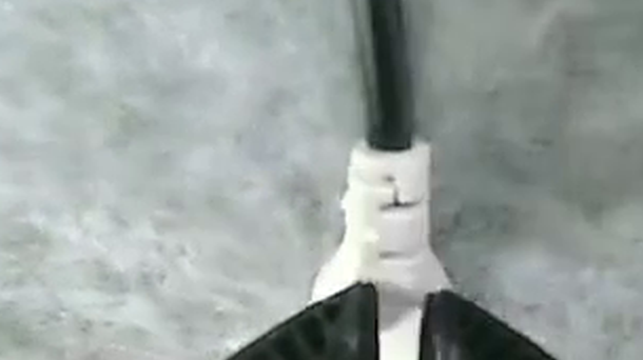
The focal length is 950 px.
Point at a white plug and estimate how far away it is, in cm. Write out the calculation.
Location: (386, 251)
Opposite edges: (336, 253), (447, 284)
Size in pixels = √((447 − 336)² + (284 − 253)²) = 115 px
Real size ≈ 1.6 cm
Distance = focal length × real size / size in pixels = 950 × 1.6 / 115 = 13.2 cm
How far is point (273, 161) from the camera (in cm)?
12.1
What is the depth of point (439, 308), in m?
0.12
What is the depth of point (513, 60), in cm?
11.0
